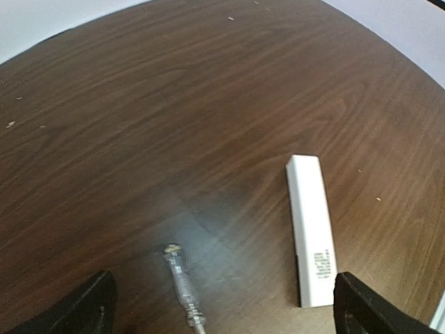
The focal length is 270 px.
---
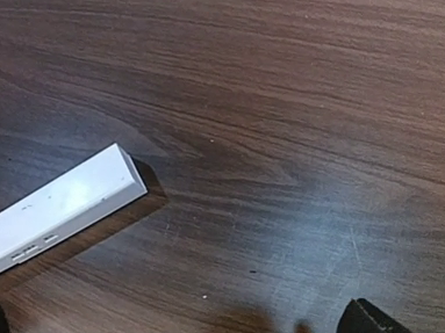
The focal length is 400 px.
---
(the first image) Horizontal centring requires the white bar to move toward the left.
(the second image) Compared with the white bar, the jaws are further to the right in the image.
